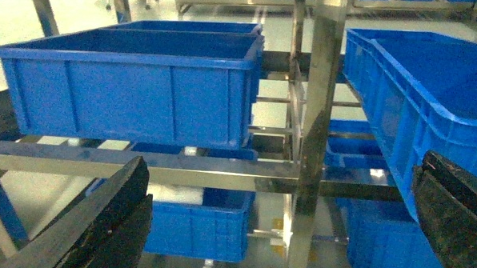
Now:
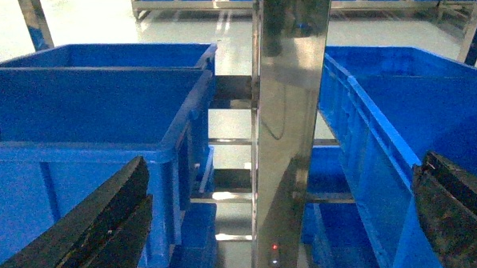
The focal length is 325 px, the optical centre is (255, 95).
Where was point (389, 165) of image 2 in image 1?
[394, 89]
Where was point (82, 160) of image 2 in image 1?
[194, 66]
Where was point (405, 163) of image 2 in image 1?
[402, 79]
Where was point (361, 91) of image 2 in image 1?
[379, 47]
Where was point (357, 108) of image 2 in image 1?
[375, 60]
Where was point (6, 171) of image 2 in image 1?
[146, 73]
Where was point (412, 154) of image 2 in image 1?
[408, 74]
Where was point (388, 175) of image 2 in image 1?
[393, 97]
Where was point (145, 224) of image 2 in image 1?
on the gripper
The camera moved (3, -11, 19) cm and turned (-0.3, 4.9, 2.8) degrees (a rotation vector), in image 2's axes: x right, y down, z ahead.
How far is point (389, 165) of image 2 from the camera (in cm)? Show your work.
Match in image 1: (394, 89)
Lens distortion: small
Corrected for the turn = (394, 89) rotated by (0.3, -4.9, -2.8) degrees = (362, 82)
Shift in y = 82 - 165 = -83 px
Pixels from centre = 82 - 95 = -13 px
Depth = (focal length * move down - pixels from centre * move ahead) / shift = (325 * (-11) - (-13) * 19) / (-83) = (-3575 - (-247)) / (-83) = -3328 / (-83) = 40.1 cm
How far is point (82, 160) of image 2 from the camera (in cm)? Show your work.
Match in image 1: (194, 66)
Lens distortion: small
Corrected for the turn = (194, 66) rotated by (0.3, -4.9, -2.8) degrees = (163, 67)
Shift in y = 67 - 160 = -93 px
Pixels from centre = 67 - 95 = -28 px
Depth = (focal length * move down - pixels from centre * move ahead) / shift = (325 * (-11) - (-28) * 19) / (-93) = (-3575 - (-532)) / (-93) = -3043 / (-93) = 32.7 cm
